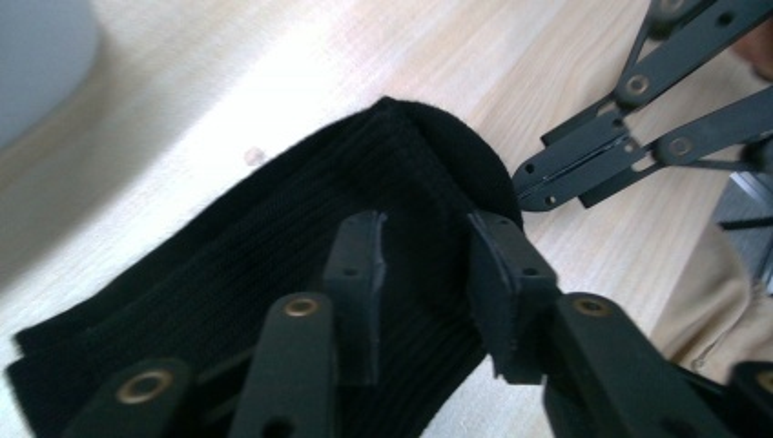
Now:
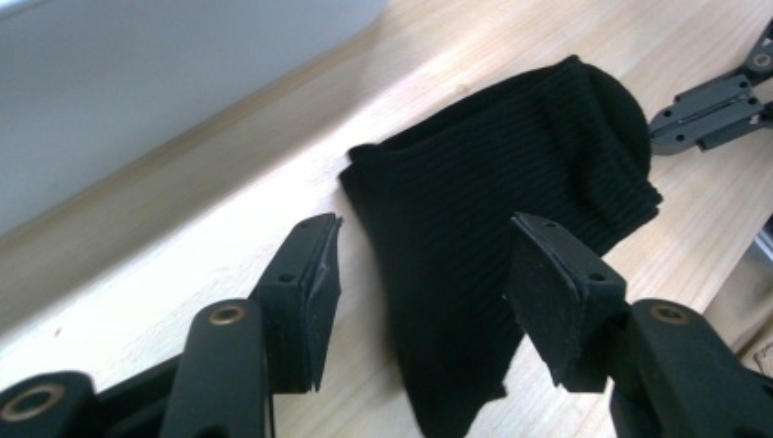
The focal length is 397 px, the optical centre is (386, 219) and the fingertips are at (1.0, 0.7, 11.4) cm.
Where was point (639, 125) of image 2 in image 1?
[497, 174]
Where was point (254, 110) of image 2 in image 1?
out of view
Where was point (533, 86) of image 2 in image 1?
[335, 150]
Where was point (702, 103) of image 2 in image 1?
[572, 150]
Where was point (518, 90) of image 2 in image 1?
[317, 157]
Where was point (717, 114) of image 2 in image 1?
[590, 165]
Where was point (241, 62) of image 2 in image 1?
out of view
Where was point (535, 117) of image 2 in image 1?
[345, 194]
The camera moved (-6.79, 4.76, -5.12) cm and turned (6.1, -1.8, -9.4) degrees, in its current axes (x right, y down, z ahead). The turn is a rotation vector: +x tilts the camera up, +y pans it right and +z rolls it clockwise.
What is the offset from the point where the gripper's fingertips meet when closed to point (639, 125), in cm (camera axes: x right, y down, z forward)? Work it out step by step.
Match in image 1: (497, 174)
Lens distortion: small
With the camera's turn undone = (497, 174) rotated by (-6.1, 1.8, 9.4) degrees = (513, 236)
Shift in x = 513 - 639 = -126 px
Pixels from centre = 513 - 386 = 127 px
Depth = (focal length · move right - pixels from centre · move ahead) / shift = (397 · (-6.79) - 127 · (-5.12)) / (-126) = (-2695.63 - (-650.24)) / (-126) = -2045.39 / (-126) = 16.2 cm
Right of the camera = (x - centre x) · depth / focal length = (639 - 386) · 16.2 / 397 = 10.3 cm
Down from the camera = (y - centre y) · depth / focal length = (125 - 219) · 16.2 / 397 = -3.8 cm
Offset = (right, down, depth) - fingertips = (10.3, -3.8, 16.2) - (1.0, 0.7, 11.4) = (9.3, -4.5, 4.8) cm
If I closed now, would that point be between the fingertips? no
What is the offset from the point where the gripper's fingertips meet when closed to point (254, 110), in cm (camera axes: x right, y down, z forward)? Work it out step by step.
Match in image 1: out of view, so can't triangulate
Depth ≈ 15.1 cm
Right of the camera = (x - centre x) · depth / focal length = (254 - 386) · 15.1 / 397 = -5.0 cm
Down from the camera = (y - centre y) · depth / focal length = (110 - 219) · 15.1 / 397 = -4.1 cm
Offset = (right, down, depth) - fingertips = (-5.0, -4.1, 15.1) - (1.0, 0.7, 11.4) = (-6.0, -4.8, 3.7) cm
If I closed now, would that point be between the fingertips? no
